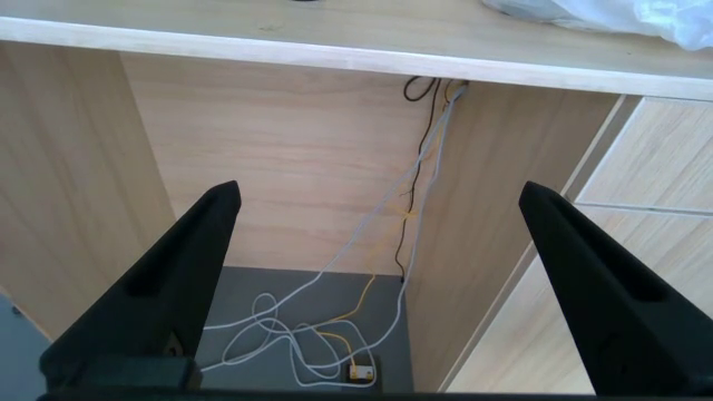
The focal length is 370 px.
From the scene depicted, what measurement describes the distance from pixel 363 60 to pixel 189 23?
146 mm

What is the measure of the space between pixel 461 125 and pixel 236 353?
34.09 inches

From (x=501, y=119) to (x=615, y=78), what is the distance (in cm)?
29.4

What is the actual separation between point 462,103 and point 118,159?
742 millimetres

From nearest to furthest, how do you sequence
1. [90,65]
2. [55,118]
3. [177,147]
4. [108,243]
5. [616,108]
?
[616,108], [55,118], [90,65], [108,243], [177,147]

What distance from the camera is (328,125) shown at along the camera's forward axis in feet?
2.93

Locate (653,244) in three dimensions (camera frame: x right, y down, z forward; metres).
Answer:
(0.355, 0.042, 0.449)

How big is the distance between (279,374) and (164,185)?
0.61 m

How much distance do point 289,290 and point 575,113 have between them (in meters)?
0.99

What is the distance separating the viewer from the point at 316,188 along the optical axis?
1.03 meters

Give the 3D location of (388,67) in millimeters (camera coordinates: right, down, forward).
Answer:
(25, -111, 295)

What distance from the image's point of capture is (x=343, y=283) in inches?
48.51

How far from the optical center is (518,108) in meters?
0.55

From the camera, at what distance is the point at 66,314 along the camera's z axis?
0.71m

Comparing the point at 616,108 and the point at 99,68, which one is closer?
the point at 616,108

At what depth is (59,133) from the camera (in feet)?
2.10

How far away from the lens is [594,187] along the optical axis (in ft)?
1.26

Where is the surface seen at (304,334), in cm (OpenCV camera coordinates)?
(-15.3, 37.6, 112.2)

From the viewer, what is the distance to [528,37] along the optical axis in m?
0.35

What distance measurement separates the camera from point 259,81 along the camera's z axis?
82.0cm

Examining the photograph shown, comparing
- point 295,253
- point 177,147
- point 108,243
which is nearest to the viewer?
point 108,243

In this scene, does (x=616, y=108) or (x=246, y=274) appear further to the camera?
(x=246, y=274)

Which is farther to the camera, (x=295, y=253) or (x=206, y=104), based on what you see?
(x=295, y=253)
